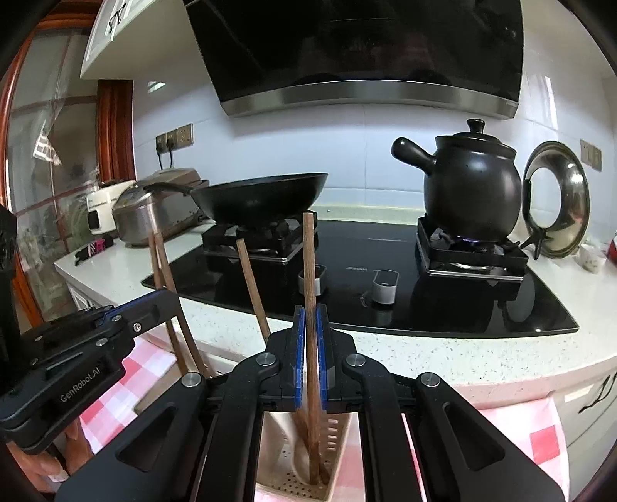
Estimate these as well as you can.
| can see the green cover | N |
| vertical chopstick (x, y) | [308, 271] |
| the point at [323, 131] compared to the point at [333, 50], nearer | The point at [333, 50] |
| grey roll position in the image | Not in the image |
